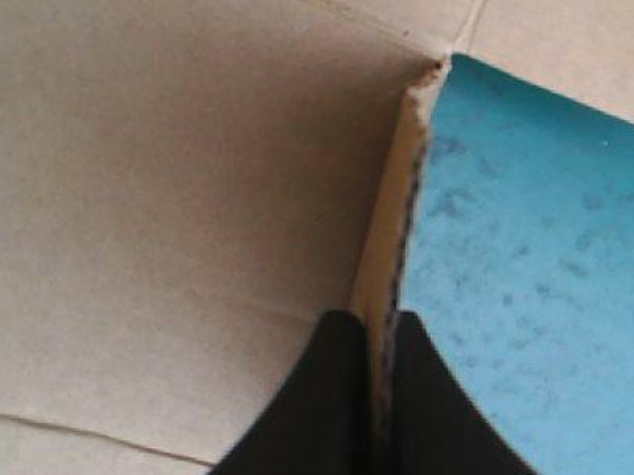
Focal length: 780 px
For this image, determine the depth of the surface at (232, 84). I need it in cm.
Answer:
About 17.8 cm
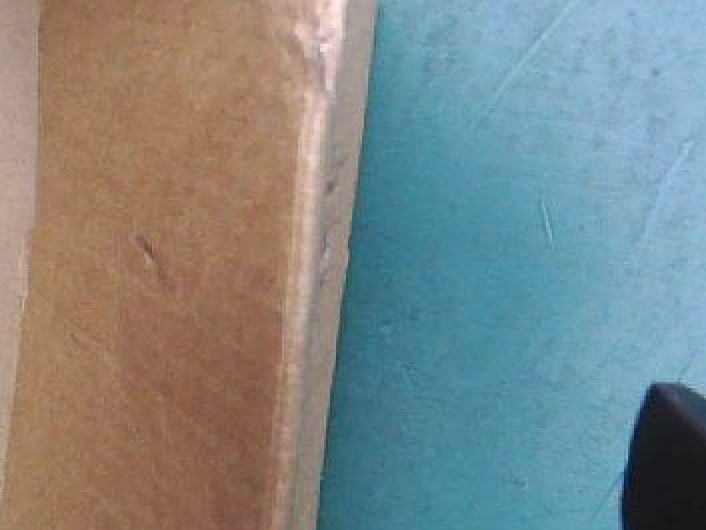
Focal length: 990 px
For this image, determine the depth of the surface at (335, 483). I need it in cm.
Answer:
About 26.0 cm
